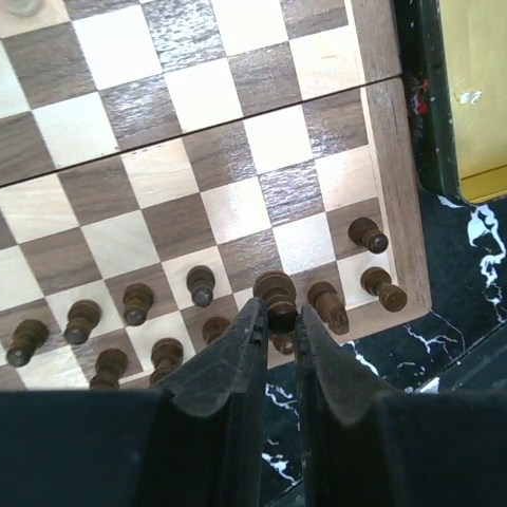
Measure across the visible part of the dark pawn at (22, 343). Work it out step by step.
Real size: about 2.6 cm
Endpoints: (7, 362), (40, 322)
Apparent size = sqrt((40 - 7)^2 + (362 - 322)^2) = 52 px
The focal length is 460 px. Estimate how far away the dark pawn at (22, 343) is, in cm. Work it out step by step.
Depth = focal length * real size / apparent size = 460 * 2.6 / 52 = 23.0 cm
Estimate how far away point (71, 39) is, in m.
0.197
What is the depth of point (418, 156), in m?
0.256
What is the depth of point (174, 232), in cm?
23.5
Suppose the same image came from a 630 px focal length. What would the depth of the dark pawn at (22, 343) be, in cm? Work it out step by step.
Depth = focal length * real size / apparent size = 630 * 2.6 / 52 = 31.5 cm
